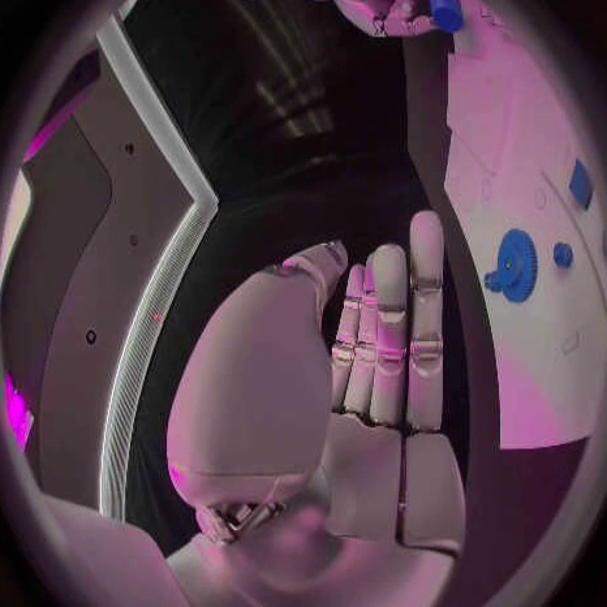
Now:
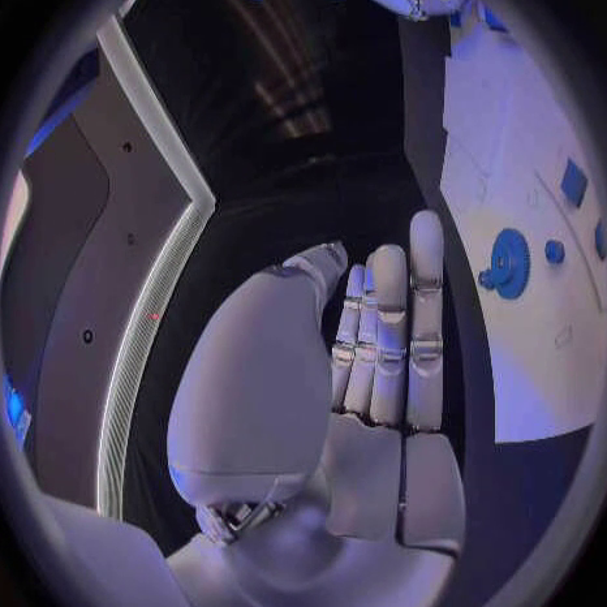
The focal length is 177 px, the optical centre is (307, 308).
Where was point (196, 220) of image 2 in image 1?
[198, 221]
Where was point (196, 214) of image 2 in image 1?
[198, 215]
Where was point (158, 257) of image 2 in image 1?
[160, 257]
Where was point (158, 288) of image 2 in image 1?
[160, 289]
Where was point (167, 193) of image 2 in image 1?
[169, 194]
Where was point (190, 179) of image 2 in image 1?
[192, 179]
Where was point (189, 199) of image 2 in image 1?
[191, 200]
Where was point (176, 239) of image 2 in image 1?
[178, 239]
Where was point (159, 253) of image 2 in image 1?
[161, 254]
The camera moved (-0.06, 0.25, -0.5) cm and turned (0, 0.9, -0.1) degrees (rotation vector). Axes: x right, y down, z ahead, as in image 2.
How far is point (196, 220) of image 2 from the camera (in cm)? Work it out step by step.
In image 1: (198, 221)
Lens distortion: too large to triangulate
Depth ≈ 155.0 cm
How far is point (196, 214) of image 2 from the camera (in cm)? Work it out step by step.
In image 1: (198, 215)
Lens distortion: too large to triangulate
Depth ≈ 154.7 cm
